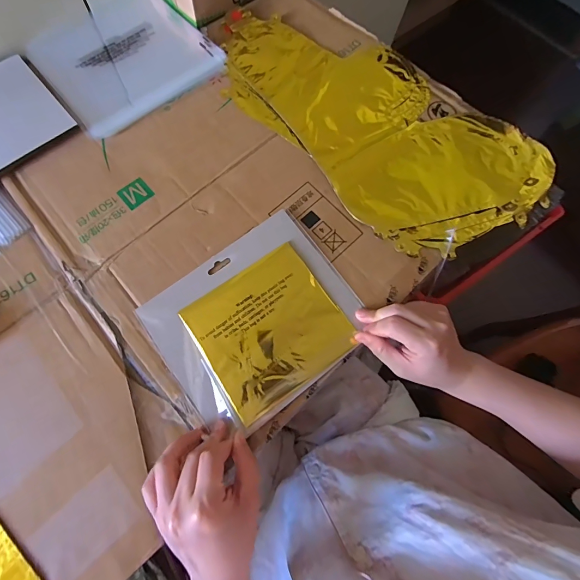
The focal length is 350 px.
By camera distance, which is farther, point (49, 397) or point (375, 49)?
point (375, 49)

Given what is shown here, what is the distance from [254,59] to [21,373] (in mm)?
475

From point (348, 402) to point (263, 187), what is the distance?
0.32 m

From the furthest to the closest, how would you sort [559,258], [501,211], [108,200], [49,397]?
1. [559,258]
2. [501,211]
3. [108,200]
4. [49,397]

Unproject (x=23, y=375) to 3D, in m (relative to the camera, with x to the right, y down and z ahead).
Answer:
(-0.262, 0.082, 0.331)

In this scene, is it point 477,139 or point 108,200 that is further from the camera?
point 477,139

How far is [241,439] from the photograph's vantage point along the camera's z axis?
32.4cm

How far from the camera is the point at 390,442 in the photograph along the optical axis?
0.46 metres

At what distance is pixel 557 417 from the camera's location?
36.6 cm

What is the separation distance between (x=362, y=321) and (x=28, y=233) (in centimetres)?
38.5

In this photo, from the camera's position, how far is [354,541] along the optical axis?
36.7 centimetres

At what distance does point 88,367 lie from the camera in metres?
0.34

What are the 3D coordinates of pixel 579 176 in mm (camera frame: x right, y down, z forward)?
(1207, -491, 1532)

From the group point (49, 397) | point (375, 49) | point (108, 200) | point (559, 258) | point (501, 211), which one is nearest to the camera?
point (49, 397)

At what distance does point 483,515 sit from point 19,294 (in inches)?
18.59

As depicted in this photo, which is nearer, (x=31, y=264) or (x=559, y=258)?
(x=31, y=264)

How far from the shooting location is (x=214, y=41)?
0.46 metres

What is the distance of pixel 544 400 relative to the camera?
367 millimetres

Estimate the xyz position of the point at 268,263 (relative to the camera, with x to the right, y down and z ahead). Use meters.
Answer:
(-0.025, -0.031, 0.373)

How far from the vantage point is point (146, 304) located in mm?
357

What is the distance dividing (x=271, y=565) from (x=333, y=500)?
112mm

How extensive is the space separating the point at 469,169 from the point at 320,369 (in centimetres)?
29.9

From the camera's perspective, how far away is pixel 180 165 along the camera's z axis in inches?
15.80
